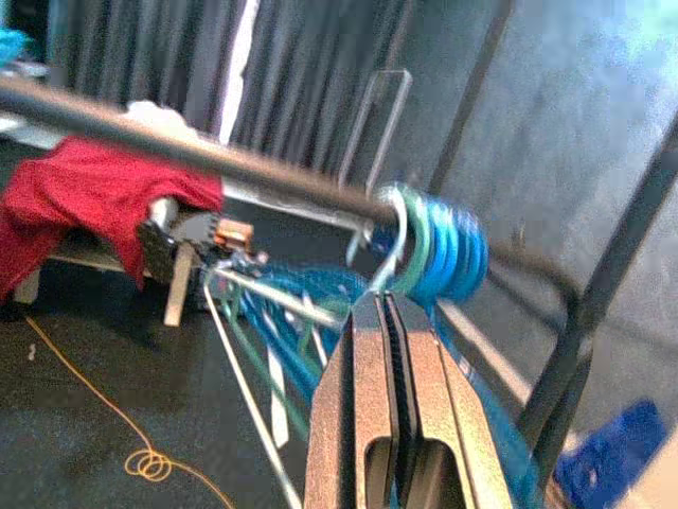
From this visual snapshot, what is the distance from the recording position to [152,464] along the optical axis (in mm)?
961

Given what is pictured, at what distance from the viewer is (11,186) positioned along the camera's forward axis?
106.5 centimetres

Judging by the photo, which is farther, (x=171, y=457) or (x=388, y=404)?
(x=171, y=457)

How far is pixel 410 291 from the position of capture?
190mm

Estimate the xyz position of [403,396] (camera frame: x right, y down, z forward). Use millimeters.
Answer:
(11, 26, 75)

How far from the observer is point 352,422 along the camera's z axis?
7.0 centimetres

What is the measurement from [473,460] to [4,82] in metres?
0.202

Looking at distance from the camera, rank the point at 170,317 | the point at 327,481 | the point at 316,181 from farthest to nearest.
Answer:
the point at 170,317
the point at 316,181
the point at 327,481

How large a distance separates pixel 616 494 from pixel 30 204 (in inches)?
66.24

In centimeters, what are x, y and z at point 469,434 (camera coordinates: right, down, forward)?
(2.1, 2.9, 6.8)

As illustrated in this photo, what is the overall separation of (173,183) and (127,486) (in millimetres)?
780

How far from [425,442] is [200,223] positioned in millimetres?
1278

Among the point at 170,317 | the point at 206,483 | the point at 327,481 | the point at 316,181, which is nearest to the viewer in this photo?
the point at 327,481

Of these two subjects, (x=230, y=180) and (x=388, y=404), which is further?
(x=230, y=180)

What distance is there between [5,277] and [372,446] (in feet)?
4.392

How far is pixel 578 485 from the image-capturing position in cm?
118.7

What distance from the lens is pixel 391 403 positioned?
0.237 ft

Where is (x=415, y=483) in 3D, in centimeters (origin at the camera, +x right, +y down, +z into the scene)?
(1.2, 3.8, 7.0)

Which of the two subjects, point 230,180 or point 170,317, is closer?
point 230,180

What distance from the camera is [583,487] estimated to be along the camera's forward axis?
1.177 meters

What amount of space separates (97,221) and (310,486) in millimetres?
1204

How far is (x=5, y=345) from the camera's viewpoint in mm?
1116

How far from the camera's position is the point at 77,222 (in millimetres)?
1077
